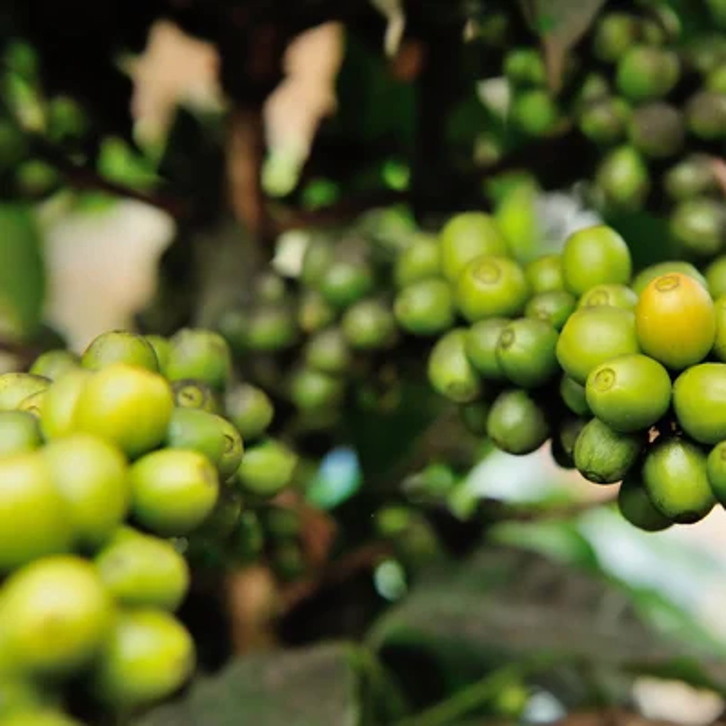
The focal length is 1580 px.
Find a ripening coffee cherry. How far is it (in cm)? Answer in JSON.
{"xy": [91, 484], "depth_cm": 17.0}
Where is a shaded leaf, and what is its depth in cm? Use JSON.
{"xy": [559, 626], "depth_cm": 32.8}
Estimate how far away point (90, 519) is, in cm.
17.1
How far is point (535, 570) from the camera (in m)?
0.337
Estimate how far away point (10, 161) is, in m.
0.290
